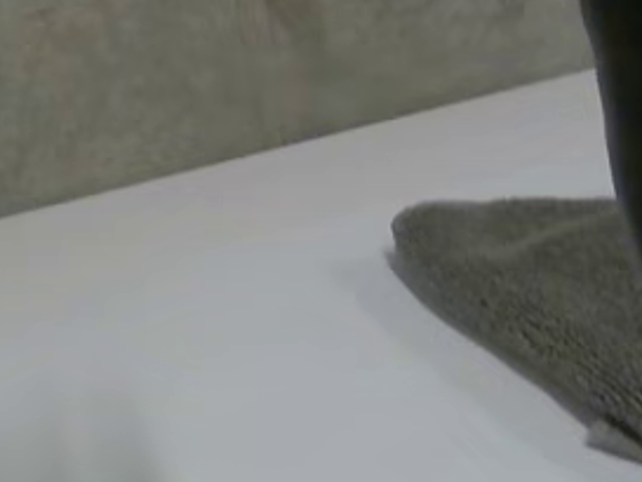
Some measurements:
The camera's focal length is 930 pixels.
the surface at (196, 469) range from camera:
36.1 centimetres
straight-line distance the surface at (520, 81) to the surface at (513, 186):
21.9 centimetres
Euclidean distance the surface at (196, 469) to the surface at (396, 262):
18.8 centimetres
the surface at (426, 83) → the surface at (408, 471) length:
46.5 centimetres
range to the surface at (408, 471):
34.4 centimetres
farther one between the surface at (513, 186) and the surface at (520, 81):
The surface at (520, 81)
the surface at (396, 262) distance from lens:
50.8 centimetres
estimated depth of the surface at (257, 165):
69.3 centimetres
